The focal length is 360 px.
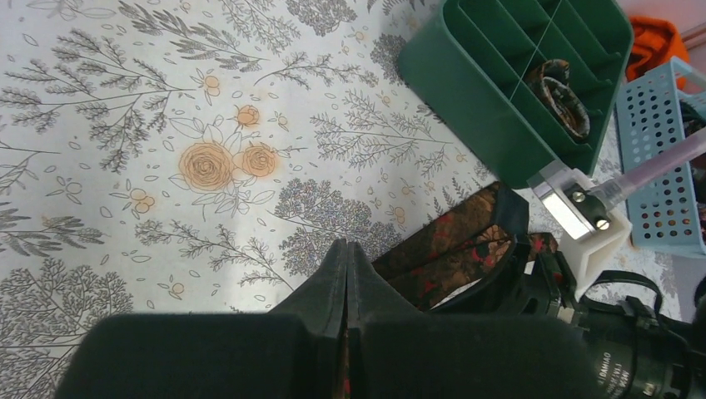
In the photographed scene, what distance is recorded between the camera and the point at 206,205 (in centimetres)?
27.0

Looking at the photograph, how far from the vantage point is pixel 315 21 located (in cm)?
34.7

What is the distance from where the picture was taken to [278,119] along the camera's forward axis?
0.310 metres

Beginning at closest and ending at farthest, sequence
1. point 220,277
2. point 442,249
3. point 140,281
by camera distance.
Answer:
point 140,281, point 220,277, point 442,249

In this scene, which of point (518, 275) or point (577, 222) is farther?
point (518, 275)

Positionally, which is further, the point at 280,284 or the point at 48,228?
the point at 280,284

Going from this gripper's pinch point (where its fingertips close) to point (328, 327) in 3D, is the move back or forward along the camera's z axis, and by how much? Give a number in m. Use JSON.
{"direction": "back", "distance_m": 0.082}

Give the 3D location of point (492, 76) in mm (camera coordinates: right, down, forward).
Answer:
(145, -134, 374)

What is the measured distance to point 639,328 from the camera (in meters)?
0.199

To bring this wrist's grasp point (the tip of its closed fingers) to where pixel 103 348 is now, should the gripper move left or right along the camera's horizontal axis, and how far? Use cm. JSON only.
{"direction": "left", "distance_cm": 2.0}

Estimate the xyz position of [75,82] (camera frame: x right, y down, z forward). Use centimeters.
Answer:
(-19.3, -8.4, 24.5)

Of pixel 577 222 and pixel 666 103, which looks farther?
pixel 666 103

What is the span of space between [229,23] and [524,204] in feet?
1.211

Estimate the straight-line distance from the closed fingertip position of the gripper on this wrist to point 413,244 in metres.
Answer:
0.207

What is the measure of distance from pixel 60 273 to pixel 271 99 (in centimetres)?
19.7

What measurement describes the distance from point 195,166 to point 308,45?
15.9 cm

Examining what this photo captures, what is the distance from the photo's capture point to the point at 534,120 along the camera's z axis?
1.263ft

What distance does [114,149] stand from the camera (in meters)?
0.248

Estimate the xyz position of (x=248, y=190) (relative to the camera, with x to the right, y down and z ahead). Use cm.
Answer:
(-8.5, -1.0, 28.6)

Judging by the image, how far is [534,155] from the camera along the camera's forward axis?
0.359m

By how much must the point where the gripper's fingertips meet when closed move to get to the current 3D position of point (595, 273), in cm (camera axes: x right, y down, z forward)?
(13.5, 2.0, 4.6)

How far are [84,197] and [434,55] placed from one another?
30.3 centimetres

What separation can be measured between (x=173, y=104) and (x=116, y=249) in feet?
0.375

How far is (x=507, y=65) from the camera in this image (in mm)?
363

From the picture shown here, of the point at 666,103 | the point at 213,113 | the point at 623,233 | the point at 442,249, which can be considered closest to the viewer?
the point at 623,233

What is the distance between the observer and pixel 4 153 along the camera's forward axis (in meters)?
0.221

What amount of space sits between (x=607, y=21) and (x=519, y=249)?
42.9 centimetres
